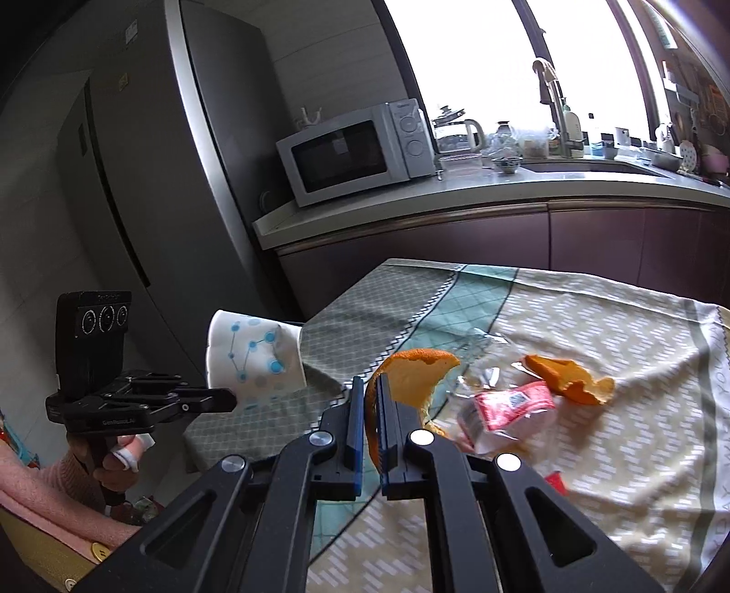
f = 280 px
<question>Of the point at (565, 297) and the white microwave at (355, 153), which has the smaller depth? Tell me briefly.</question>
<answer>Should be the point at (565, 297).</answer>
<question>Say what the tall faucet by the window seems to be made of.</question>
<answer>It seems to be made of metal.</answer>
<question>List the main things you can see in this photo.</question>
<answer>A fridge, a microwave, a glass kettle or pot, a sink with a faucet, a patterned tablecloth, orange peel, a crumpled clear wrapper, a patterned white cup and black grippers are in view.</answer>
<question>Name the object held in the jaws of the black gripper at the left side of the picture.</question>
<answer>It looks like a white cup with a blue dot-and-line pattern.</answer>
